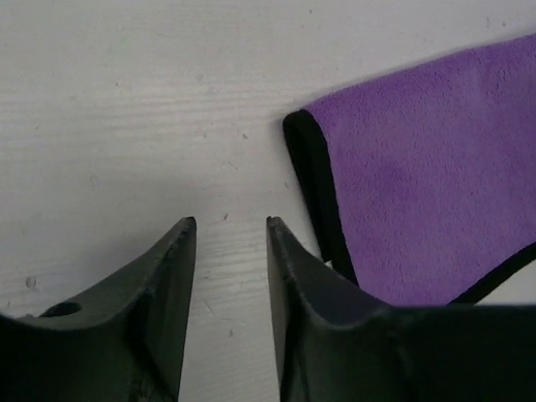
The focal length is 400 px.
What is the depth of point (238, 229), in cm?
19.7
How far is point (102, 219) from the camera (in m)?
0.174
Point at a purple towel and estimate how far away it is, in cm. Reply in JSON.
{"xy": [437, 168], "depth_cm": 24.2}
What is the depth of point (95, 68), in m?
0.176
